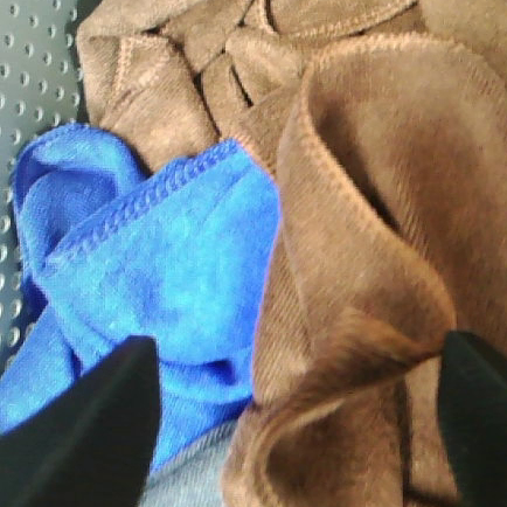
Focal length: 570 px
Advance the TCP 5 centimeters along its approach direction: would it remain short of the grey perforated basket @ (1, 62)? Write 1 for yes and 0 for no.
1

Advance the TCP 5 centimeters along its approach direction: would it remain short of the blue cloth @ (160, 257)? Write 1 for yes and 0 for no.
1

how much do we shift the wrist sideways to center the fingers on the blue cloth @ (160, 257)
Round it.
left: 4 centimeters

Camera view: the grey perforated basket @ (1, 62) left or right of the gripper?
left

